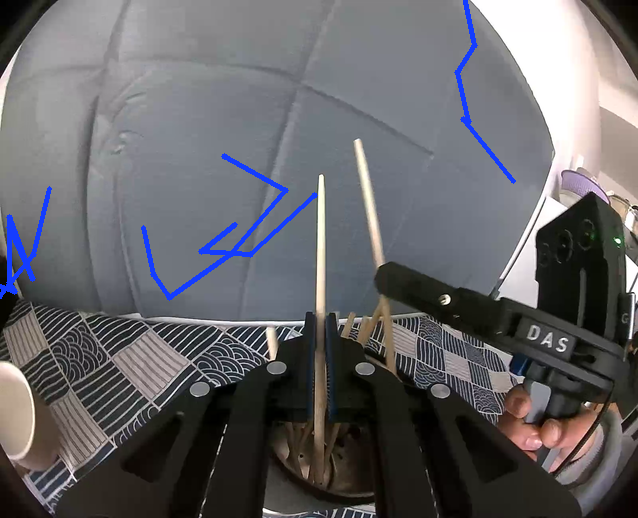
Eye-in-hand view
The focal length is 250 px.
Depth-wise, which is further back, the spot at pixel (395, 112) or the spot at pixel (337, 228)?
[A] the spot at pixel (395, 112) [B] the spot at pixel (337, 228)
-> [B]
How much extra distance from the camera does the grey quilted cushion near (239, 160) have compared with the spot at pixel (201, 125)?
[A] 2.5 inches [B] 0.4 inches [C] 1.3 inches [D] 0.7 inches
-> [C]
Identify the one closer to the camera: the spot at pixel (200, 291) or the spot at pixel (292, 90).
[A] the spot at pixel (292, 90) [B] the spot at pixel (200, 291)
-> [A]
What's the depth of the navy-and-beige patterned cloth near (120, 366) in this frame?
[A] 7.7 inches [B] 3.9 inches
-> [A]
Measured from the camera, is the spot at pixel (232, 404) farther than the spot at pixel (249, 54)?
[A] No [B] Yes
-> [A]
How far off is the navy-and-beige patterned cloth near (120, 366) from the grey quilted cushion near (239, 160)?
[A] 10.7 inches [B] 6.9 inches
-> [A]
